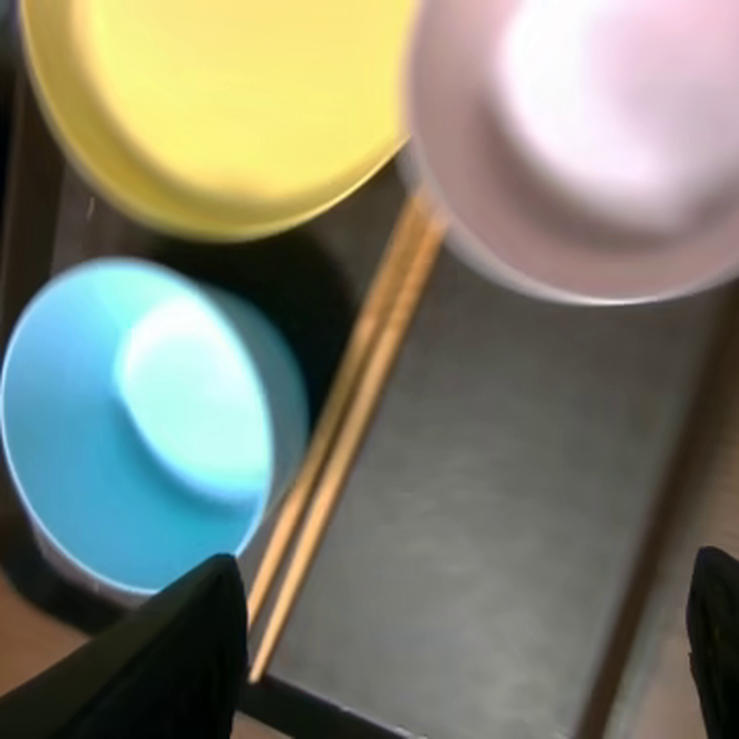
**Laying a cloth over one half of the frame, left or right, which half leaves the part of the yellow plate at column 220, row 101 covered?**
Left

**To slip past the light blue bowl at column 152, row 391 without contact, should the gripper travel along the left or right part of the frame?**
Right

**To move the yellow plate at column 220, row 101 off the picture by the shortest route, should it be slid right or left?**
Left

